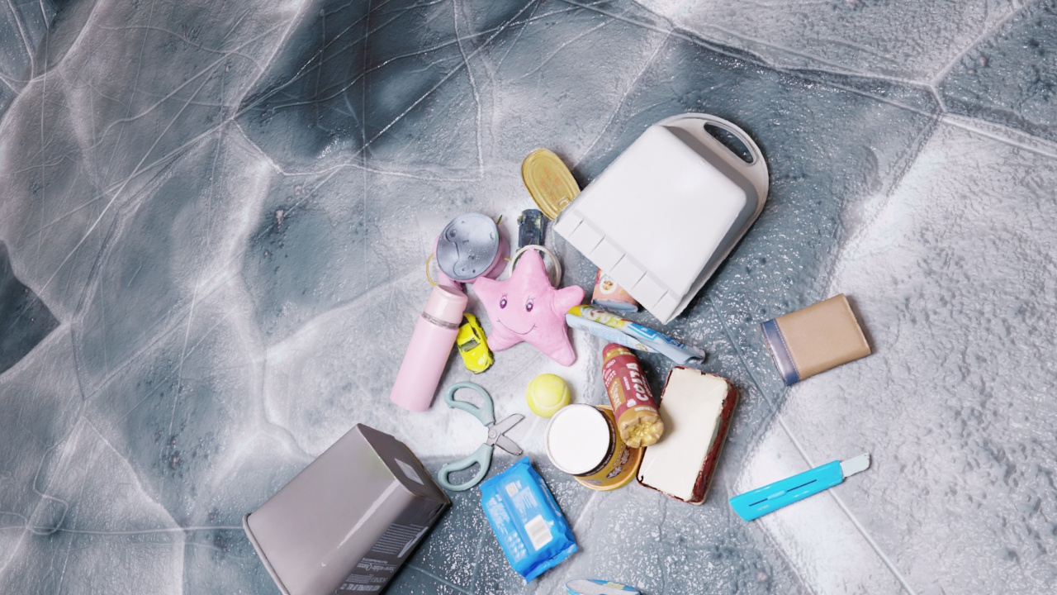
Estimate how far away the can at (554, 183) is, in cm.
121.3
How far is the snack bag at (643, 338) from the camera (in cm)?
104.8
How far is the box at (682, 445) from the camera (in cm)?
99.4
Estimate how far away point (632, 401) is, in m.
0.996
